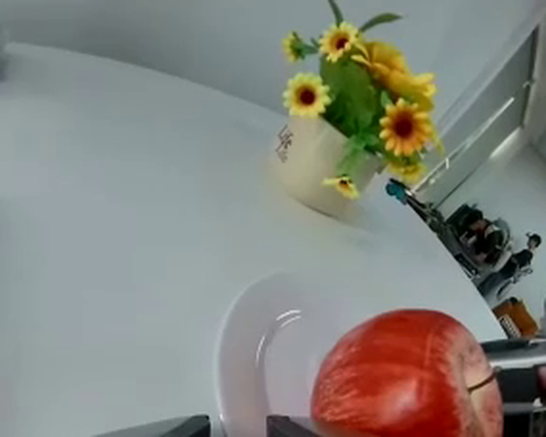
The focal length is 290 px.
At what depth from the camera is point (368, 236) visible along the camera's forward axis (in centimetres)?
34.3

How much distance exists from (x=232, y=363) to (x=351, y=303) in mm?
124

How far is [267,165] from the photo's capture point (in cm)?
32.3

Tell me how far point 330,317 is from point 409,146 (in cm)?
13.0

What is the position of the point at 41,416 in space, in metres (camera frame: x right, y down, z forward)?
(-0.074, 0.061, 0.060)

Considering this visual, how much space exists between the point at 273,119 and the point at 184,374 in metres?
0.463

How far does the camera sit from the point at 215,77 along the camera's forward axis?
60.2 cm

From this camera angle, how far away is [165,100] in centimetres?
31.8

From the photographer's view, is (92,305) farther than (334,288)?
No

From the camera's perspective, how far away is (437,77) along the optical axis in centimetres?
116.6

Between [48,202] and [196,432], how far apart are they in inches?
5.27

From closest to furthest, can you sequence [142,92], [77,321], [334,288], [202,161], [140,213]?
[77,321]
[140,213]
[334,288]
[202,161]
[142,92]

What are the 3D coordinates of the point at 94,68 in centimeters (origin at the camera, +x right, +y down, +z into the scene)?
(-20.1, -18.8, 29.8)

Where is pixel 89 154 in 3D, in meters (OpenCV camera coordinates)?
(-0.121, -0.048, 0.174)

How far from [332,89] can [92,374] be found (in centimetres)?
28.0

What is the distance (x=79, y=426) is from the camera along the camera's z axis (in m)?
0.065

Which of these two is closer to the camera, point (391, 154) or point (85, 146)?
point (85, 146)

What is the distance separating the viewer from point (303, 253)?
227 mm

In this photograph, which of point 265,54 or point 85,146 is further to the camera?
point 265,54

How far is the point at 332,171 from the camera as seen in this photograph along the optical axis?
0.919 feet

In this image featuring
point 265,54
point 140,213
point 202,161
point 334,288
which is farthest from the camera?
point 265,54

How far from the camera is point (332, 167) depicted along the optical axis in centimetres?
27.9

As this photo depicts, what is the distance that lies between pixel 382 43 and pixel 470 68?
1458 mm
